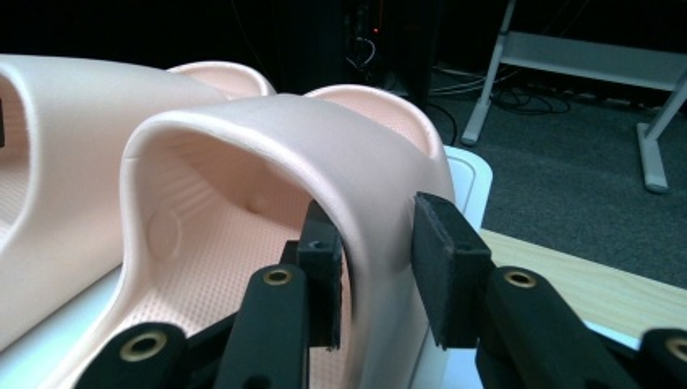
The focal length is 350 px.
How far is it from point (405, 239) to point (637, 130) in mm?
2134

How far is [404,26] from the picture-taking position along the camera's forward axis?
1627 millimetres

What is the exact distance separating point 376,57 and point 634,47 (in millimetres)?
1141

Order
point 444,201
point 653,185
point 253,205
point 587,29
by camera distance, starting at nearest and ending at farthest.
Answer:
point 444,201, point 253,205, point 653,185, point 587,29

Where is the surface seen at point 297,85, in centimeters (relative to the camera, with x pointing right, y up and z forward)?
(-20.9, 49.9, 160.8)

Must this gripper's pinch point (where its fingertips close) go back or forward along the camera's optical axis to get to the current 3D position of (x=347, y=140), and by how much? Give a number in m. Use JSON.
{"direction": "back", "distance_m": 0.019}

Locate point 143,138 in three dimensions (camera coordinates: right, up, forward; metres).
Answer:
(-0.059, 0.016, 0.103)

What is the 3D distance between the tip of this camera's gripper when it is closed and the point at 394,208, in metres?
0.021

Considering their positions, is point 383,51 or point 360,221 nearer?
point 360,221

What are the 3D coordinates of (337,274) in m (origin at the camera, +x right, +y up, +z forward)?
(-0.001, -0.017, 0.073)

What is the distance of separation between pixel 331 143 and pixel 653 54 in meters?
1.978

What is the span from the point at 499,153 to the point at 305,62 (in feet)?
3.165

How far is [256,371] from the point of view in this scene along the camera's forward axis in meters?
0.047

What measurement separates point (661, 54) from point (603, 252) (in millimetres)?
922

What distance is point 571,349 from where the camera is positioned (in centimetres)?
5.0

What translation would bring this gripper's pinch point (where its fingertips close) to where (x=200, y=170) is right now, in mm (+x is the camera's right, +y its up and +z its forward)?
(-67, 16, 30)

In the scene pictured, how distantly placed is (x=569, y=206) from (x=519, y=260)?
1.178 m

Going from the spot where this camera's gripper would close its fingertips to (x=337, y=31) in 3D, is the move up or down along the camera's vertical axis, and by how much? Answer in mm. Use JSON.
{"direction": "up", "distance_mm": 674}

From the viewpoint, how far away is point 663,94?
5.734ft

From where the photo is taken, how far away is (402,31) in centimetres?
164.9

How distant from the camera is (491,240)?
1.360ft

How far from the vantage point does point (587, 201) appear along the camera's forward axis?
1.373 metres

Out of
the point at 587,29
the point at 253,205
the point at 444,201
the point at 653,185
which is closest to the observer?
the point at 444,201

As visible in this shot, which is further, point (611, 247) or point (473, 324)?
point (611, 247)

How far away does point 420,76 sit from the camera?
1.561m

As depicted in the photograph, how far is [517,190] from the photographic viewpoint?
143.0 centimetres
